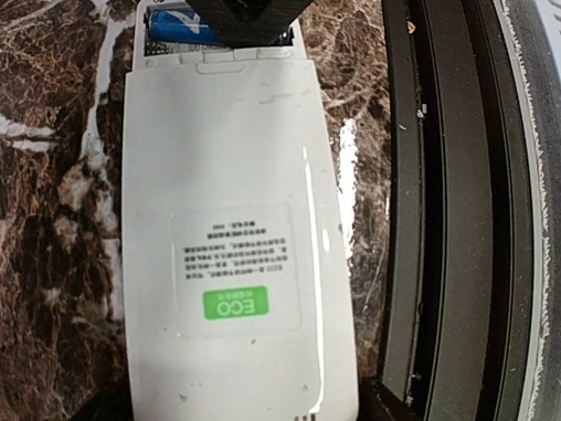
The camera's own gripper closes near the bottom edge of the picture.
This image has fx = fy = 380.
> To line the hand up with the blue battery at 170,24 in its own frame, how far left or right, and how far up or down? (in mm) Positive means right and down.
-22, -93
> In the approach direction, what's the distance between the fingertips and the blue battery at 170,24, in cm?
5.7
